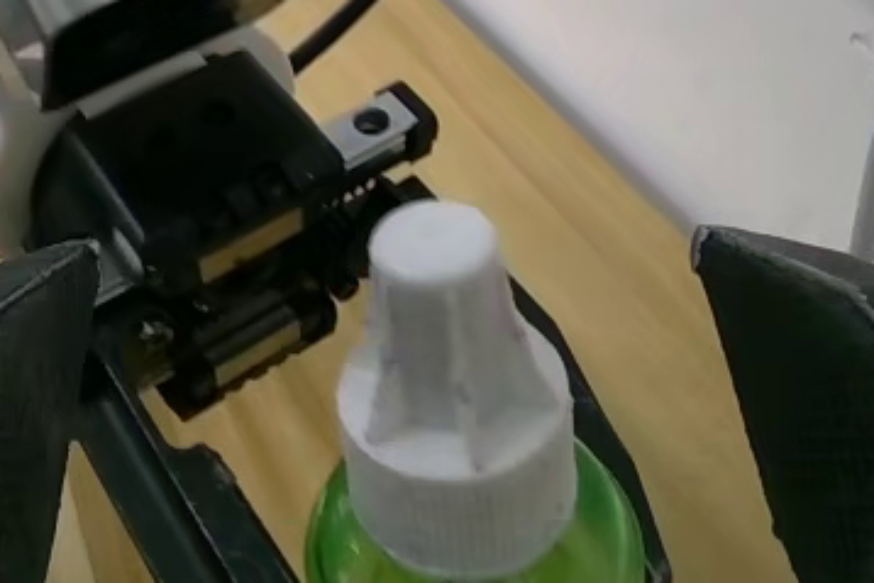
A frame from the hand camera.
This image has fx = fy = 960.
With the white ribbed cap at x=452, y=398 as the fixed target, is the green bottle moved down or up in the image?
Up.
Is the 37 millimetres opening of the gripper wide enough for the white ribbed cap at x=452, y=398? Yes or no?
Yes.
